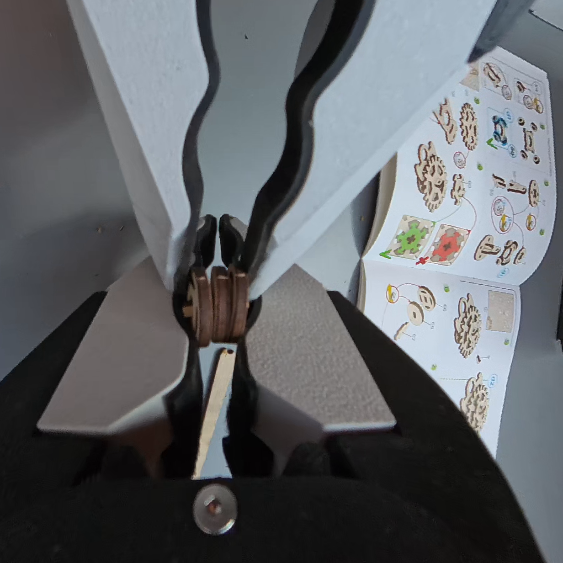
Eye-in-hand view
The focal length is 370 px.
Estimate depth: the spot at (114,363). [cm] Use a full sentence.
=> The camera is separated from the spot at (114,363) by 7.3cm.
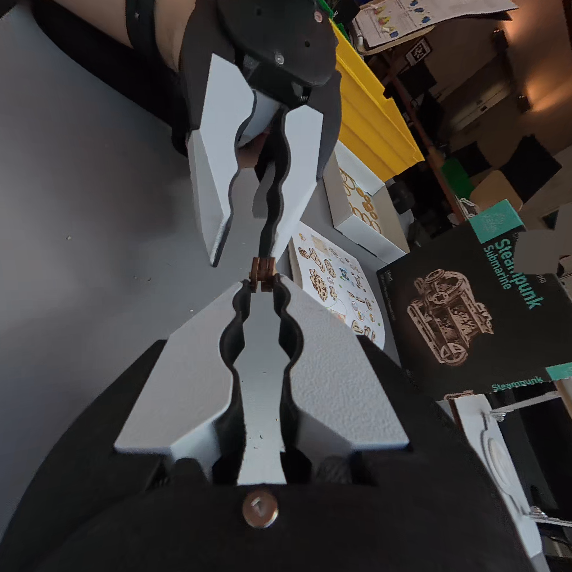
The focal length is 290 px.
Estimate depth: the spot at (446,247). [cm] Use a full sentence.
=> The camera is separated from the spot at (446,247) by 39.0cm.
